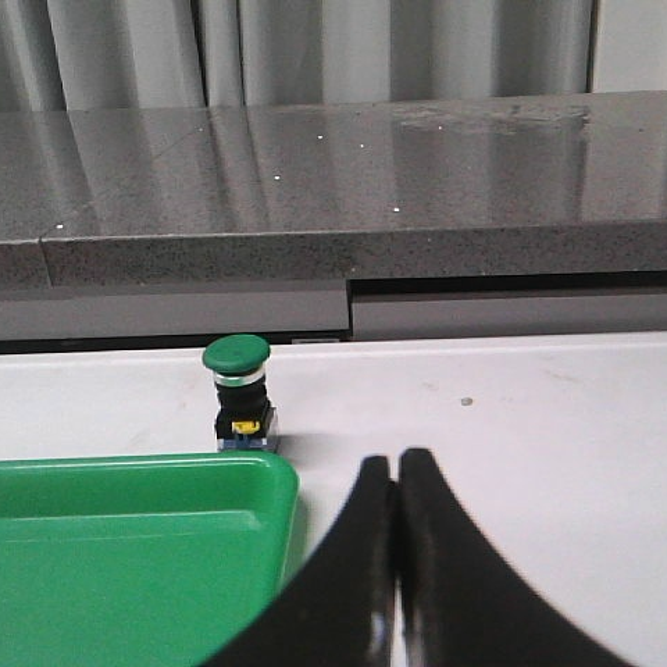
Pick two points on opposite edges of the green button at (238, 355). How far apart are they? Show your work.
Actual size ≈ 3.7 cm
Opposite edges: (203, 355), (268, 355)
Apparent size = 268 - 203 = 65 px
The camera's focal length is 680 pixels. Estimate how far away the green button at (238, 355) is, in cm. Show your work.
Depth = focal length × actual size / apparent size = 680 × 3.7 / 65 = 38.7 cm
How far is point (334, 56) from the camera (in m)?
1.09
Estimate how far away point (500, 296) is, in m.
0.55
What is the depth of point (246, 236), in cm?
51.3
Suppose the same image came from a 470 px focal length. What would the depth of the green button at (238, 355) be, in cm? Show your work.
Depth = focal length × actual size / apparent size = 470 × 3.7 / 65 = 26.8 cm
